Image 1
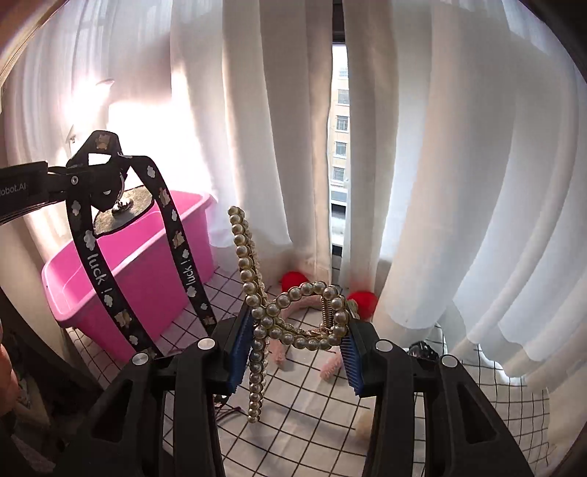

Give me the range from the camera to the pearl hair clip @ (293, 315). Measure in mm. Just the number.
409

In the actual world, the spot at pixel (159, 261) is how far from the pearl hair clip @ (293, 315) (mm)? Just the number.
260

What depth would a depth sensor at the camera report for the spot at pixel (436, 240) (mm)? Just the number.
213

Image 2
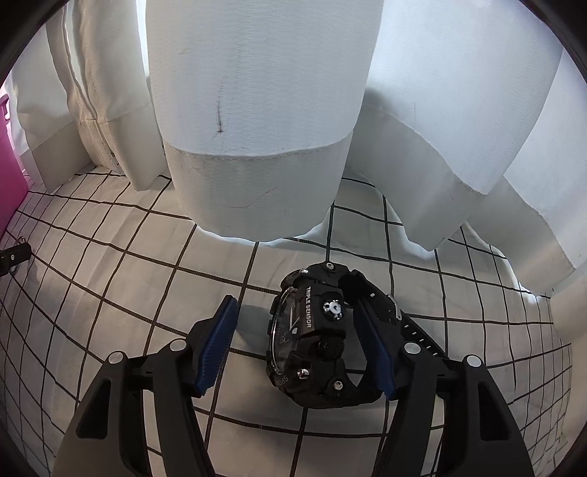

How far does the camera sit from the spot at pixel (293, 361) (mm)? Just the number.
79

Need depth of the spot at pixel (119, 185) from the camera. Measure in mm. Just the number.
165

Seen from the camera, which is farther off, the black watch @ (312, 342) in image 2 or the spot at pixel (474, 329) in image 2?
spot at pixel (474, 329) in image 2

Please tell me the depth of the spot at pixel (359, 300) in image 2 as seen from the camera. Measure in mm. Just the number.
105

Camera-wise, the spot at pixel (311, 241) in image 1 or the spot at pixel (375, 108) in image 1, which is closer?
spot at pixel (375, 108) in image 1

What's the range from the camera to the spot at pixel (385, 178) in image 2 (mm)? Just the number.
172

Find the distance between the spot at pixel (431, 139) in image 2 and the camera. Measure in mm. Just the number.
109

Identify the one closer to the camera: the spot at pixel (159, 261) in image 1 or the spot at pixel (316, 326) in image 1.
spot at pixel (159, 261) in image 1

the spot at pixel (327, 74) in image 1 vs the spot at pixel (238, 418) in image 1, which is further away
spot at pixel (238, 418) in image 1

